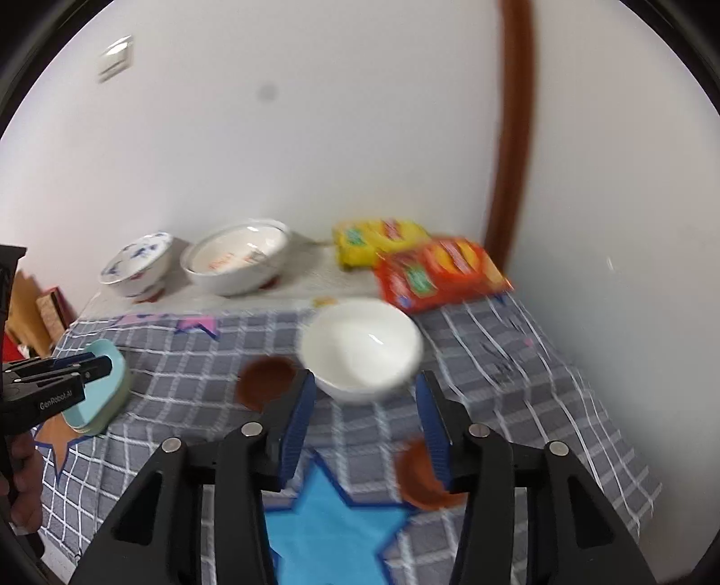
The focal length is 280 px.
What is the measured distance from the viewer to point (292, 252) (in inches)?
20.95

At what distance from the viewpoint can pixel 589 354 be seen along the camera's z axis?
365mm

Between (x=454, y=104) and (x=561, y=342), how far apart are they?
513 mm

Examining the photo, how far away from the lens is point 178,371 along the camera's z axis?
30.4 centimetres

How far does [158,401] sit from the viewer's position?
265 mm

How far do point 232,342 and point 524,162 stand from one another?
2.049 ft

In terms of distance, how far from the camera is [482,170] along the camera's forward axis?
0.519 meters

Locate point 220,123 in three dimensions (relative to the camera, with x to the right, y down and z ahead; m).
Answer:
(-0.273, -0.345, 0.384)

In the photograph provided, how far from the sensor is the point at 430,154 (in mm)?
490

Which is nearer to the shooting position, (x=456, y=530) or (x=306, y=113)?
(x=456, y=530)

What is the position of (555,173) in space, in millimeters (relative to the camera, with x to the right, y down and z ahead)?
(352, -247, 379)

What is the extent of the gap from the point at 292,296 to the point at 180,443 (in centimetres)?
37.3

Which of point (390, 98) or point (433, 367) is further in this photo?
point (390, 98)

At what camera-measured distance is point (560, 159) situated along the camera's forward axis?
0.356 m

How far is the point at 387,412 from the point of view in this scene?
262mm

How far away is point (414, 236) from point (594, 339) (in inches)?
14.84

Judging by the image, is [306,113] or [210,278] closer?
[210,278]
